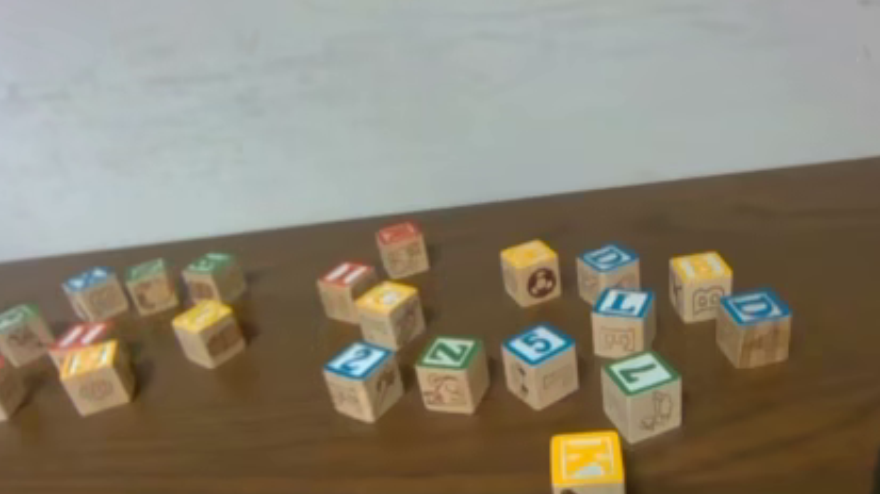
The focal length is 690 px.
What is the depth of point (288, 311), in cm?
50.0
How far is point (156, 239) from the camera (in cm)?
63.9
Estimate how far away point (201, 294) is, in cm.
51.2
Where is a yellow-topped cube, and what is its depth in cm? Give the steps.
Position in the image: (584, 454)
Edges: (552, 484), (622, 479)
Apparent size = √((622 - 552)² + (484 - 479)²) = 70 px
Real size ≈ 2.9 cm
Distance from the camera = focal length · real size / apparent size = 690 · 2.9 / 70 = 28.6 cm
